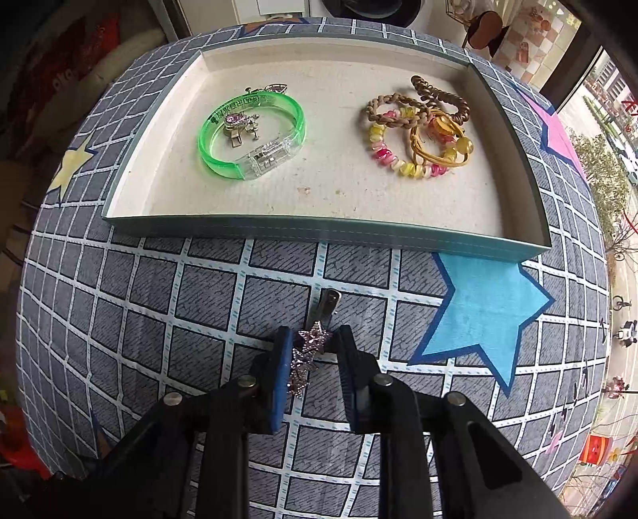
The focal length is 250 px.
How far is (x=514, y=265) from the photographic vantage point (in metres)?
0.13

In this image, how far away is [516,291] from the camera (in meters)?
0.13

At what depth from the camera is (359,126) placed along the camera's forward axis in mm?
153

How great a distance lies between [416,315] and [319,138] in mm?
130

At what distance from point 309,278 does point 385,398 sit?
3.11 inches

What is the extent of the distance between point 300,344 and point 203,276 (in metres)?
0.07

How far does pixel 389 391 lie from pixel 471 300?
0.312 ft

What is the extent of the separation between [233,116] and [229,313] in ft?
0.46

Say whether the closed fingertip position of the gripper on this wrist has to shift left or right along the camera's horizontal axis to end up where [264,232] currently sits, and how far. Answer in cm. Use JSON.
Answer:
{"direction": "left", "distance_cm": 2.6}

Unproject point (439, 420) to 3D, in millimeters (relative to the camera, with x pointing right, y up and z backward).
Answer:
(42, -49, -63)

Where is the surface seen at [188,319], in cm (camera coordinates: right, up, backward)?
(-7.5, -2.8, -13.3)

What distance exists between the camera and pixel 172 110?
15.8 cm

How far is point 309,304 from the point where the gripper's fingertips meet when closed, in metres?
0.02

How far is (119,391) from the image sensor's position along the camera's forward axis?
0.12m

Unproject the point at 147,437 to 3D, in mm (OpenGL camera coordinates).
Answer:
(-49, -50, -48)

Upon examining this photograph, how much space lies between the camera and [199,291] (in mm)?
136

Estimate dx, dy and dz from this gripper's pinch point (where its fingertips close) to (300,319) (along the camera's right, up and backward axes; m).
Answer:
(-0.007, 0.011, -0.001)

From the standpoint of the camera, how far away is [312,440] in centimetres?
11.5

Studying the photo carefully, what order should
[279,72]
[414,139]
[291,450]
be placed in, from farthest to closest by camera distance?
1. [279,72]
2. [414,139]
3. [291,450]

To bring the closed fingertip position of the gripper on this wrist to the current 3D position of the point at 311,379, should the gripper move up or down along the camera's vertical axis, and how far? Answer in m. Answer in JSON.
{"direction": "down", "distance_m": 0.021}

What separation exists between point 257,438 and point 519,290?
0.20m

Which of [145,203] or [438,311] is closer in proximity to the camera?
[438,311]

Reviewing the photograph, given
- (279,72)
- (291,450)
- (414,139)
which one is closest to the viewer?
(291,450)

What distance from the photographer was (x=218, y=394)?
2.72 inches

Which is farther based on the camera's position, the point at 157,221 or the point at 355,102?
the point at 355,102

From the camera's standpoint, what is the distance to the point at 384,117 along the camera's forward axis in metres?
0.13

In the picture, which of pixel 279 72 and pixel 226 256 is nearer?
pixel 226 256
